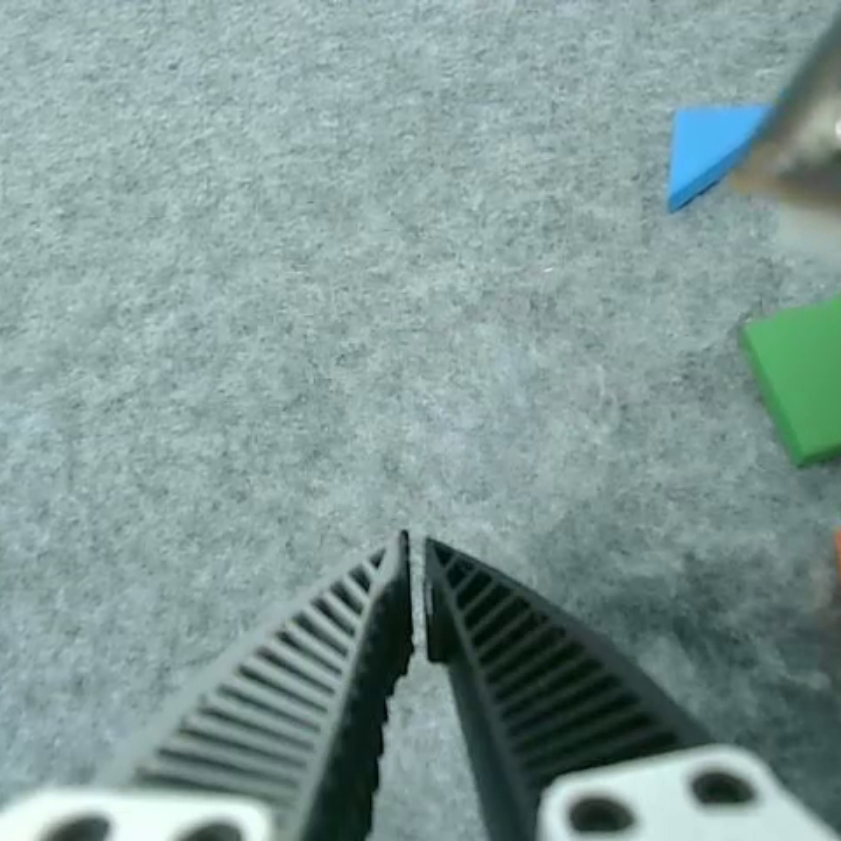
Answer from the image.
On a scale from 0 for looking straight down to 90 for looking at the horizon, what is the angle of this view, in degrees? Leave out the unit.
33
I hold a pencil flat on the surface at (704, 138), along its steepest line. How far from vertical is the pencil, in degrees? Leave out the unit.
88
